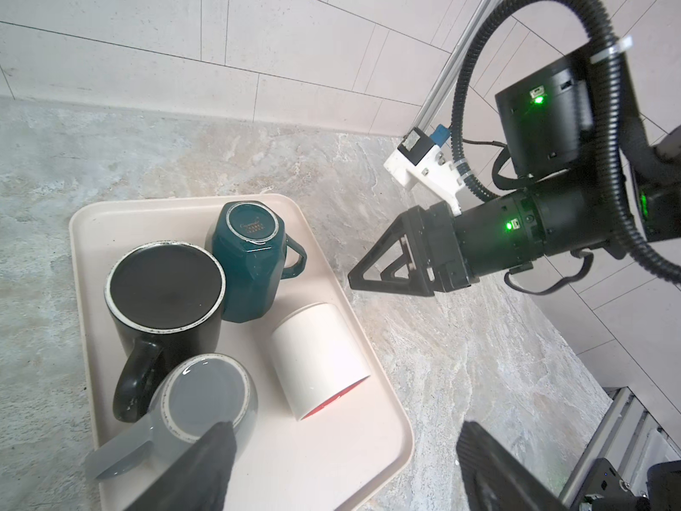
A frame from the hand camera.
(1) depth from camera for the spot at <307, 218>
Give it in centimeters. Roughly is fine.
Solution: 46 cm, roughly.
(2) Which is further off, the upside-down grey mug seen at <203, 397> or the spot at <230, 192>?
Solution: the spot at <230, 192>
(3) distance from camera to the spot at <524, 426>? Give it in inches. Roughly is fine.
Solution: It's 15 in away.
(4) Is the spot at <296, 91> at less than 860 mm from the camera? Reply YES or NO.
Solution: YES
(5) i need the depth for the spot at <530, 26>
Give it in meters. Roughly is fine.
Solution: It's roughly 0.58 m from the lens.
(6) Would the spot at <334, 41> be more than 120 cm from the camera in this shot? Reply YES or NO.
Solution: NO
